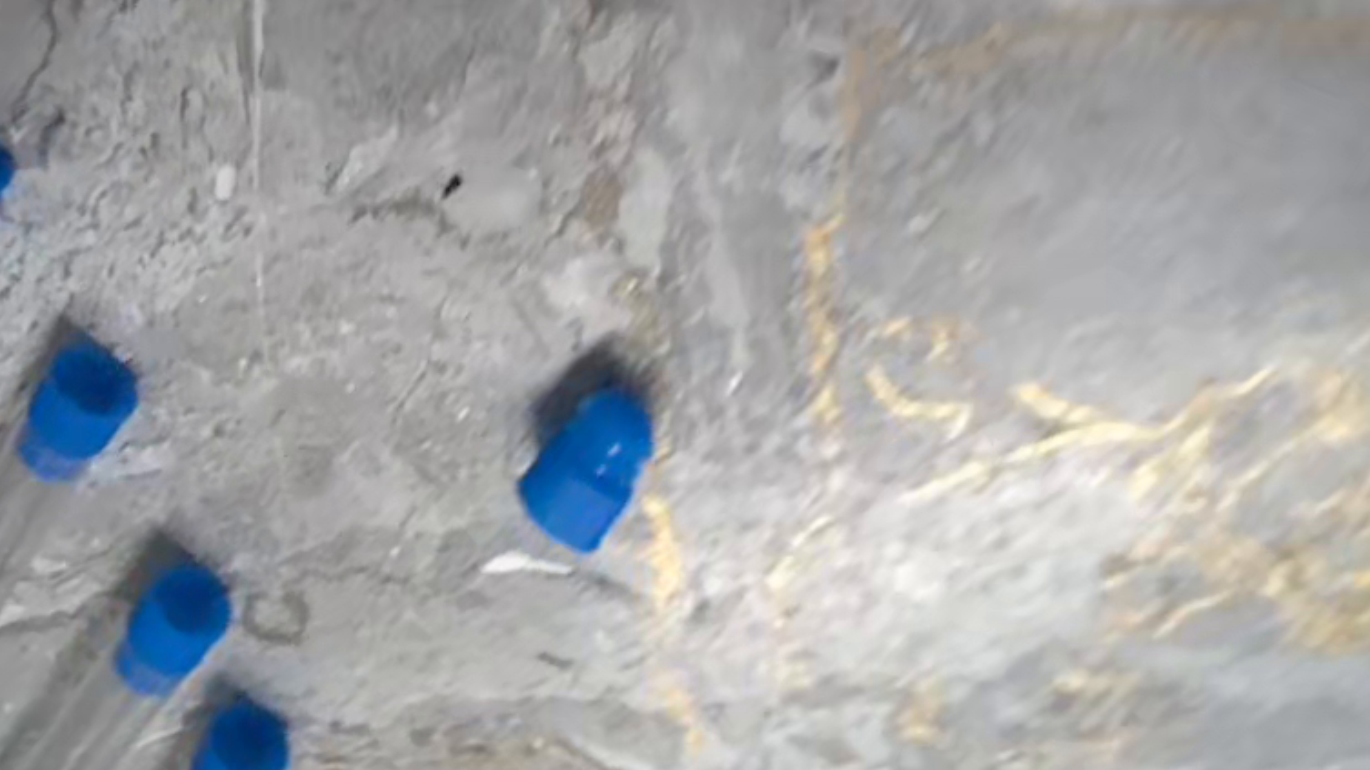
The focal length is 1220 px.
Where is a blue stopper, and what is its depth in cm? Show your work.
Position in the image: (588, 470)
Opposite edges: (544, 532), (640, 404)
Apparent size = √((640 − 544)² + (532 − 404)²) = 160 px
Real size ≈ 2.4 cm
Depth = focal length × real size / apparent size = 1220 × 2.4 / 160 = 18.3 cm
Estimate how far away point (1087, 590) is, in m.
0.18
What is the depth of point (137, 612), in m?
0.22
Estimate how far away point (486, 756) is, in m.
0.22
